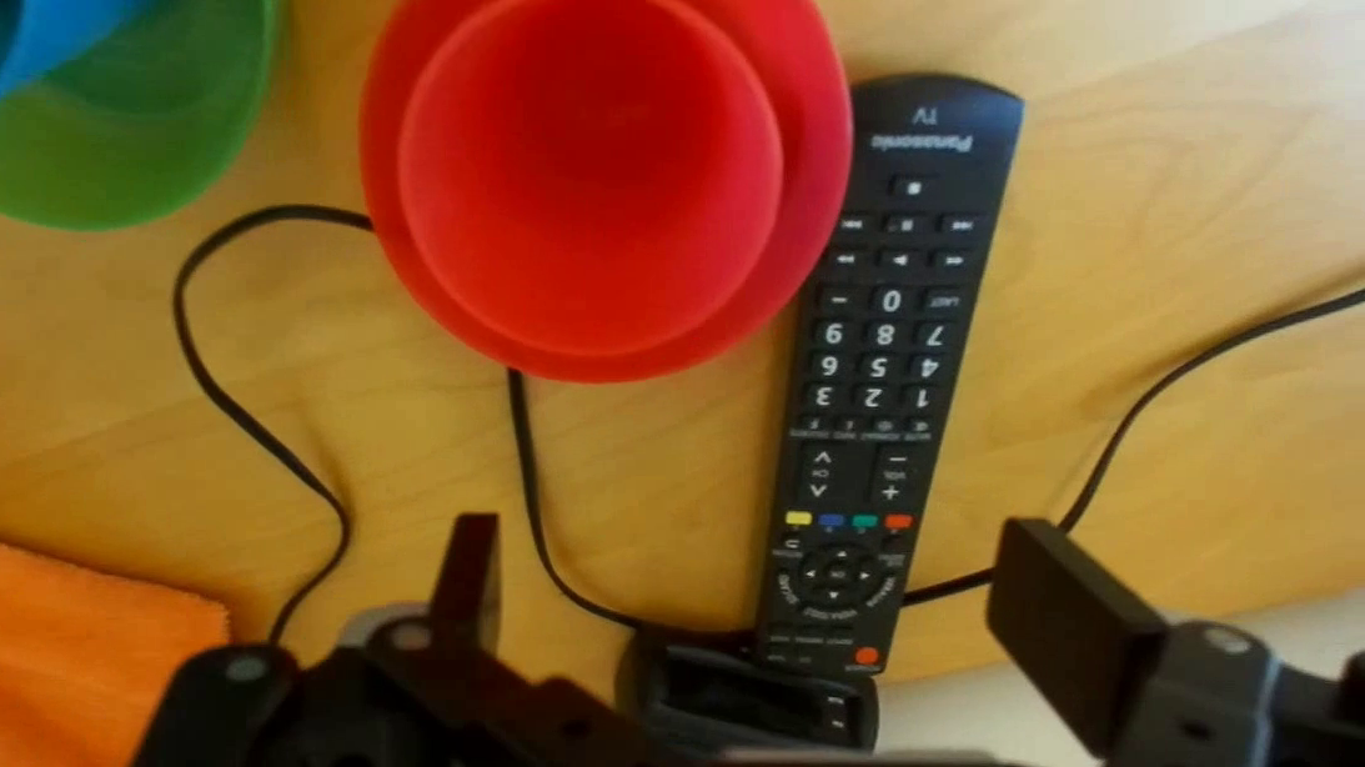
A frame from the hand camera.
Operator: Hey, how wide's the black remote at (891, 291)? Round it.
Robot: about 5 centimeters
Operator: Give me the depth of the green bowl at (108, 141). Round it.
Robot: about 27 centimeters
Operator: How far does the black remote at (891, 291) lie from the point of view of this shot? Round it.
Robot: about 27 centimeters
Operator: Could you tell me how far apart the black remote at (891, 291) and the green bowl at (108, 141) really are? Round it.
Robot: about 23 centimeters
